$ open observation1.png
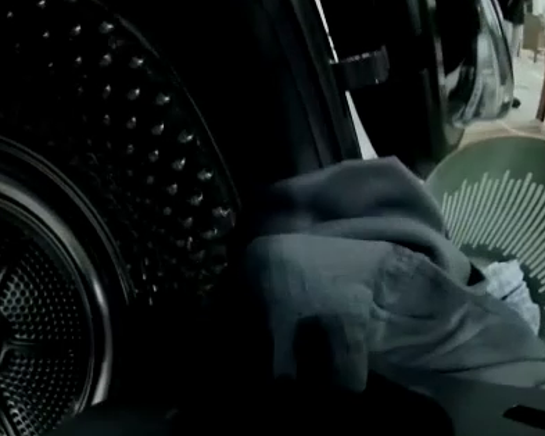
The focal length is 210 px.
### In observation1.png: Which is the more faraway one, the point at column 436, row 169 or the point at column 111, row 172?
The point at column 111, row 172, it's more distant.

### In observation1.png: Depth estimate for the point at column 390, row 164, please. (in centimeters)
About 11.5 centimetres.

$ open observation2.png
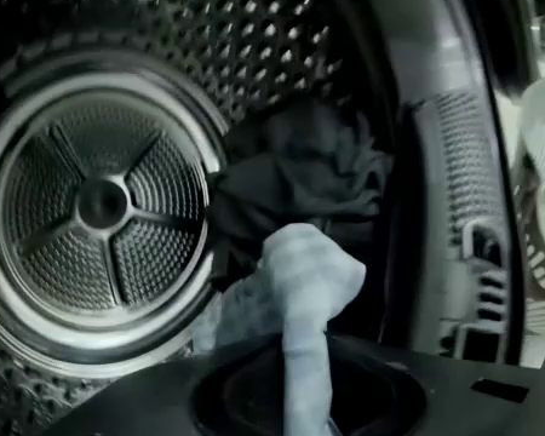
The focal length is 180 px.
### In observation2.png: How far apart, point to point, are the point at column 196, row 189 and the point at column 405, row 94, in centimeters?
Straight line: 39.5 centimetres.

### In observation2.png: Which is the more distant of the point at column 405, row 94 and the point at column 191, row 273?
The point at column 191, row 273, it's more distant.

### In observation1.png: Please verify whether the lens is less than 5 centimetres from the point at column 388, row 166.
No.

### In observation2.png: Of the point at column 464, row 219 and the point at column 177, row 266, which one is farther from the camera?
the point at column 177, row 266

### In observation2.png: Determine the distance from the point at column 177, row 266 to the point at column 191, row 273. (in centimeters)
Just about 3.2 centimetres.

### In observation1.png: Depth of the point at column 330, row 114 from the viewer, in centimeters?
Roughly 10.9 centimetres from the viewpoint.

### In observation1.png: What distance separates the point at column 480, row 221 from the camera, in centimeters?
Close to 27.6 centimetres.

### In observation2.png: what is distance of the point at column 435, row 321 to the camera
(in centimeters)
It's roughly 5.3 centimetres from the lens.

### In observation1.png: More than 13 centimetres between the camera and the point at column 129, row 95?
Yes.

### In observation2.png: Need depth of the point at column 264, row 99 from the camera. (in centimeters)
Close to 31.6 centimetres.

